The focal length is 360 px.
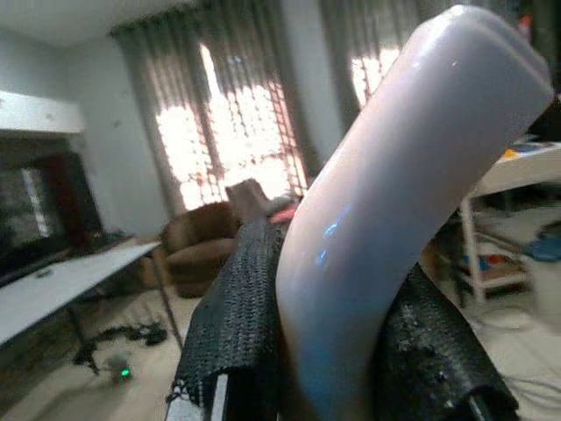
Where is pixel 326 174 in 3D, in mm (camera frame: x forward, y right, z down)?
(70, 9, -6)

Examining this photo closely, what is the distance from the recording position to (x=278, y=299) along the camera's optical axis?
67 mm

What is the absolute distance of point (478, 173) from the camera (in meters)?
0.067

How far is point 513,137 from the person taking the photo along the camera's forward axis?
0.068 meters

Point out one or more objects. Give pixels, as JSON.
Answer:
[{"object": "curved pale grip", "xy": [394, 192]}]

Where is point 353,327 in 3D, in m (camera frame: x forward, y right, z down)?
(0.062, 0.013, 0.021)

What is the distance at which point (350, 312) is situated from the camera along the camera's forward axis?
0.061 m

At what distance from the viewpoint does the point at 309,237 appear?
6.5 centimetres

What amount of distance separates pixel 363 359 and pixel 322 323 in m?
0.010

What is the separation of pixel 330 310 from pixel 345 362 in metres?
0.010

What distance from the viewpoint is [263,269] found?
74 mm

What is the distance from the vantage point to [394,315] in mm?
62

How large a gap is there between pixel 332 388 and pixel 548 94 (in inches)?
2.72

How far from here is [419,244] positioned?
0.065 m
